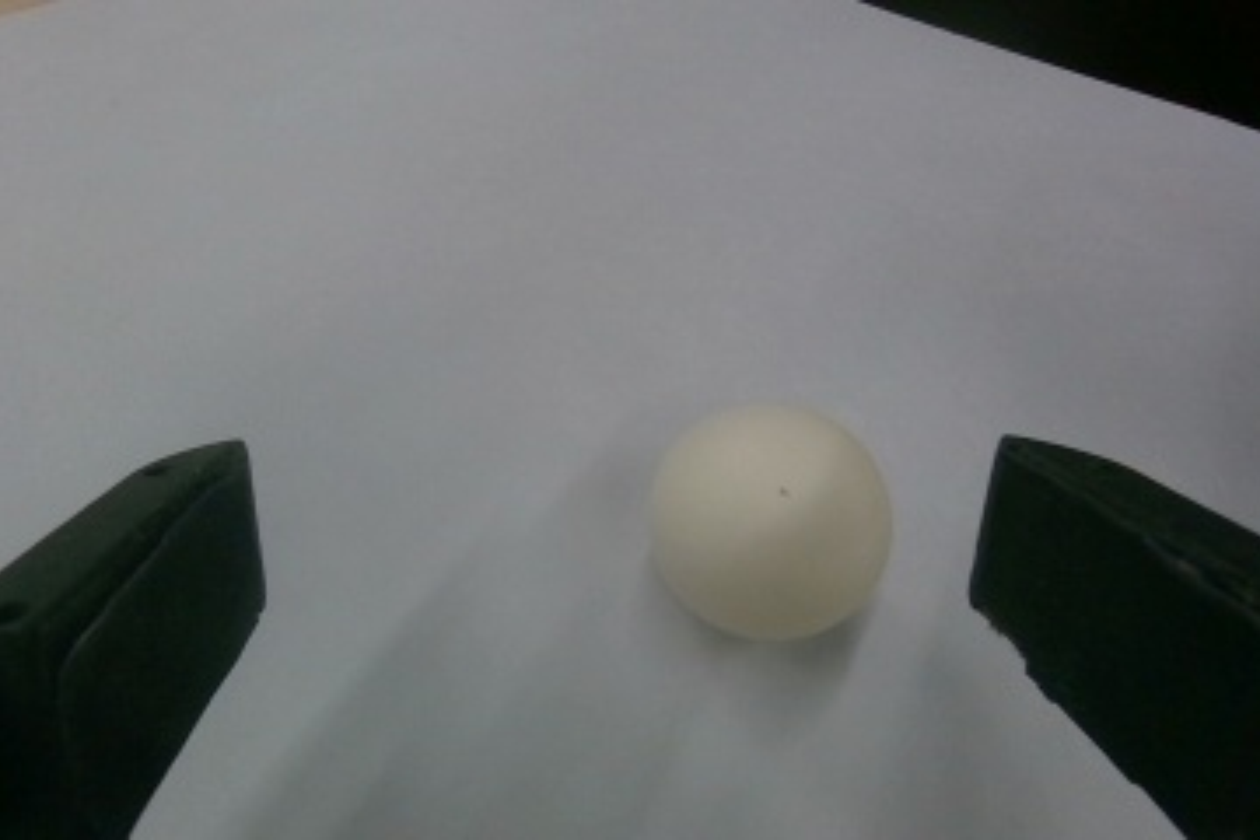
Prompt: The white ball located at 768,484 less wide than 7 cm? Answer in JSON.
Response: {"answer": true}

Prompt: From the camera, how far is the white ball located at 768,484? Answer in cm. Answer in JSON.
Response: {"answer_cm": 11.5}

